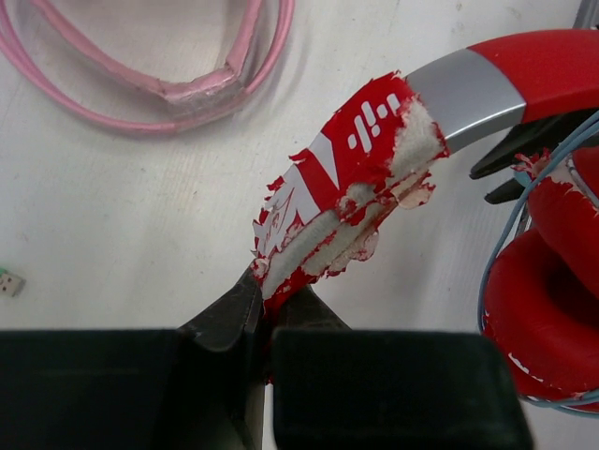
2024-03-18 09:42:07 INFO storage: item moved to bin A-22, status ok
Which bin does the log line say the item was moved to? A-22
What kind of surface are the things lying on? They are lying on a plain, whitish flat surface.
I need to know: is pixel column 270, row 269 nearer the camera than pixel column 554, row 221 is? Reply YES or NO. YES.
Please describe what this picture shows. A black gripper is at the worn, peeling band of a pair of red headphones on a whitish surface, with a pink cable lying nearby.
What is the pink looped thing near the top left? A coiled pink cable
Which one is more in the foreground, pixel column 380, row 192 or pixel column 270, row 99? Pixel column 380, row 192.
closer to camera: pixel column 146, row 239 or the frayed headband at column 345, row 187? The frayed headband at column 345, row 187.
